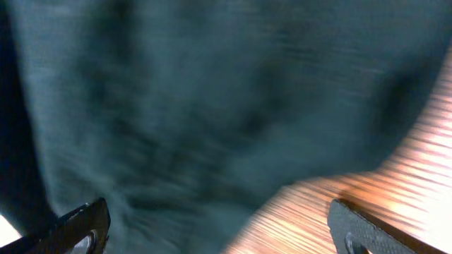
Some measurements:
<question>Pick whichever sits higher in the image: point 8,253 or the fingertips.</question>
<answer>the fingertips</answer>
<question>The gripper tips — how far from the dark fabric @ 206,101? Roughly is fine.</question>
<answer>around 2 inches</answer>
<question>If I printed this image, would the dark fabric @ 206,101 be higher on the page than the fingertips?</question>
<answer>yes</answer>
